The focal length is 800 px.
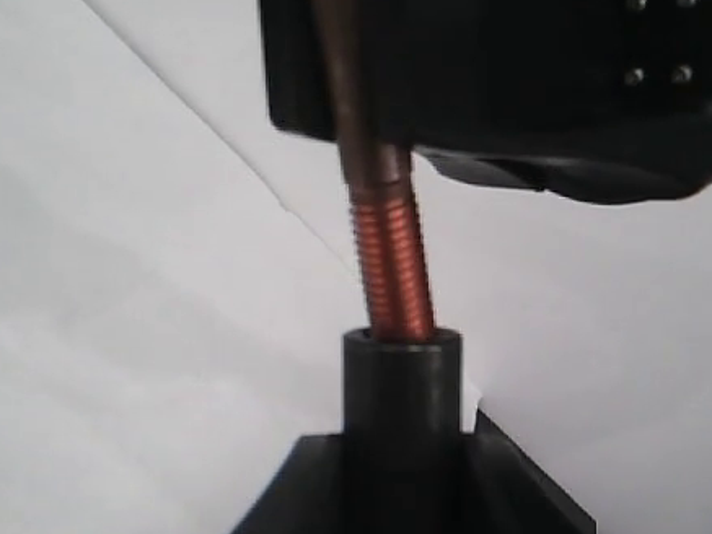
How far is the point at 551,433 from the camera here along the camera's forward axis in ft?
2.392

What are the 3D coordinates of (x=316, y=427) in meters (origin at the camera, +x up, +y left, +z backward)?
(-0.111, 0.027, -0.557)

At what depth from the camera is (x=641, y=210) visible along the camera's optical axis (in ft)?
2.072

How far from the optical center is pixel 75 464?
1.335 ft

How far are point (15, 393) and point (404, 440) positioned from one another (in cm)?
35.4

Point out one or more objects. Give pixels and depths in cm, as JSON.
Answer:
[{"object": "upright black sleeve", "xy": [401, 414], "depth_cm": 10.8}, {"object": "copper bolt", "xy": [386, 249], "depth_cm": 11.0}]

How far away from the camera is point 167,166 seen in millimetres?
652

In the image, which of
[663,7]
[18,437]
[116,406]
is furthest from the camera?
[116,406]

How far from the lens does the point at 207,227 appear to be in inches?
25.00

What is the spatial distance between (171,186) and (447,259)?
9.47 inches

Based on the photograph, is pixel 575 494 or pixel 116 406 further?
pixel 575 494

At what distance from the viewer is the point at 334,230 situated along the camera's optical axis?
73.8 cm

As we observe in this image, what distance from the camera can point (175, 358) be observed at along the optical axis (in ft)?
1.663

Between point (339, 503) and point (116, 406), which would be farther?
point (116, 406)

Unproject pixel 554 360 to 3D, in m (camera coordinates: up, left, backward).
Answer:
(-0.083, -0.176, -0.704)

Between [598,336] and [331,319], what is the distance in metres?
0.229

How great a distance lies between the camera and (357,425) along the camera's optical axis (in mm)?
111

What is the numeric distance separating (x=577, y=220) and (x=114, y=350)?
1.233 feet
